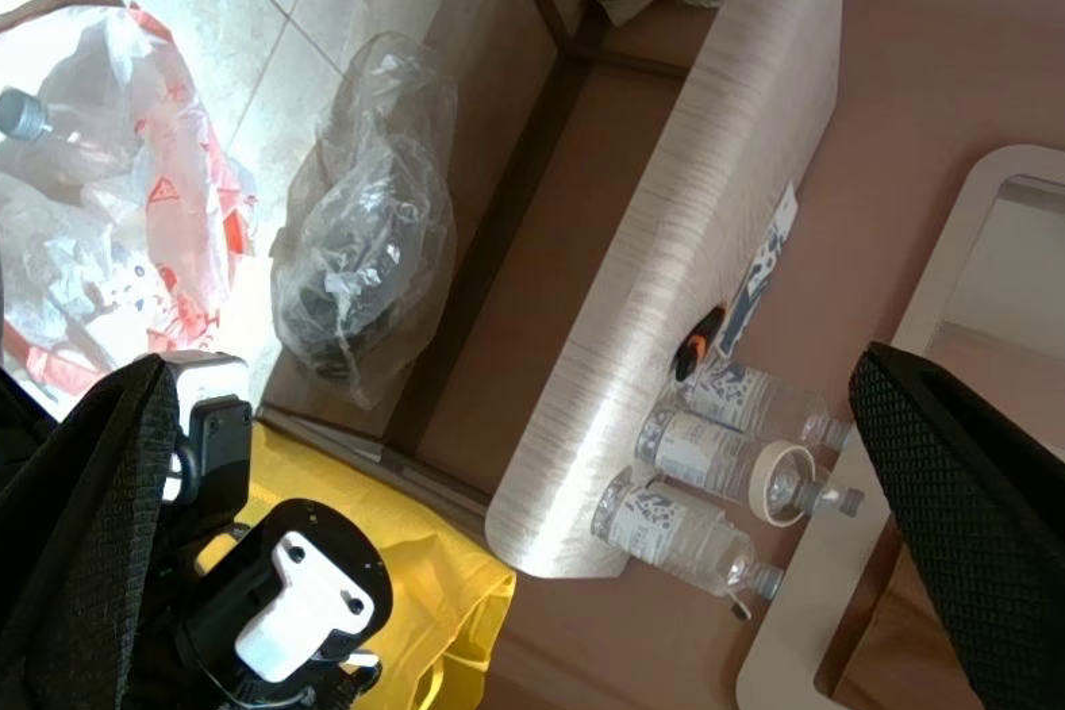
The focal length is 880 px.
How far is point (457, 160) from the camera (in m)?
1.118
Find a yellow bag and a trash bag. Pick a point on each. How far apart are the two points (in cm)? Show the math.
Yellow bag: at (433, 643), depth ≈ 83.8 cm
Trash bag: at (361, 273), depth ≈ 85.1 cm
Difference across the image ≈ 36.0 cm
Depth difference = 85.1 - 83.8 = 1.3 cm
Straight-line distance = √(difference across the image² + depth difference²) = √(36.0² + 1.3²) = 36.0 cm
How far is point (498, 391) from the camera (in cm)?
122.0
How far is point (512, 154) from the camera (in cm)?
122.8
